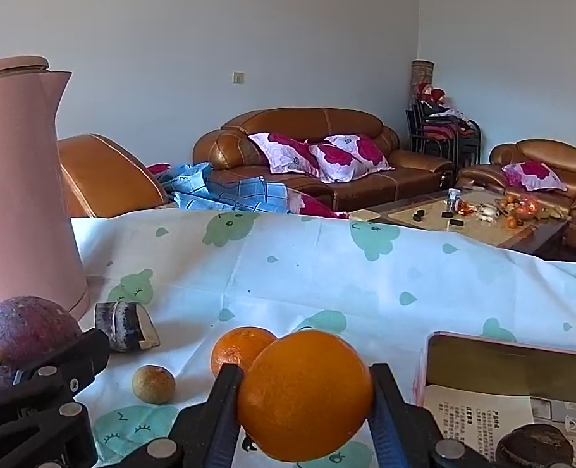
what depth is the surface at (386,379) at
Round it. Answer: 10 cm
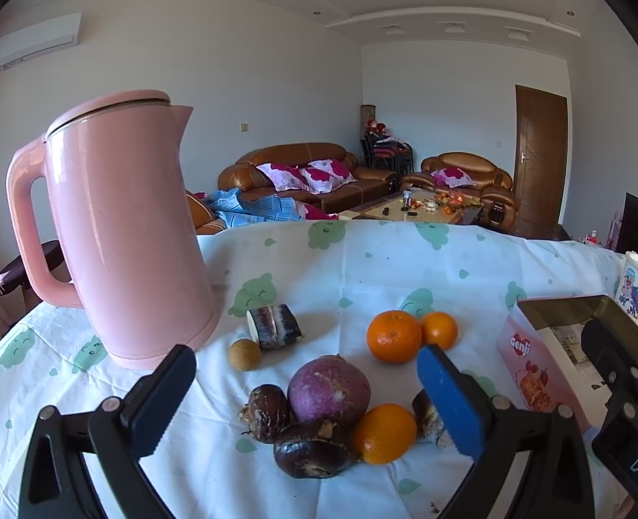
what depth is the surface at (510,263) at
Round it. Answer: 28 cm
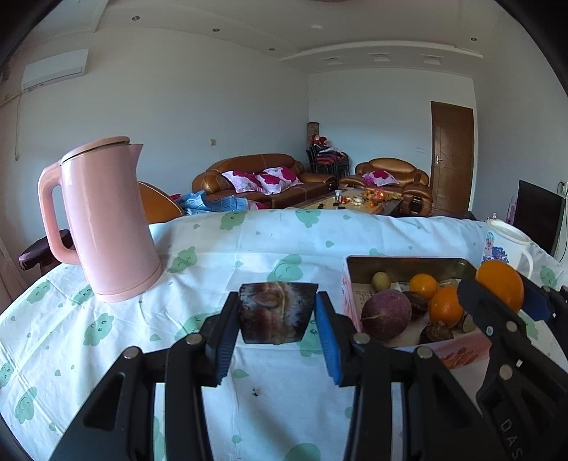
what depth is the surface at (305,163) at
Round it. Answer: 421 cm
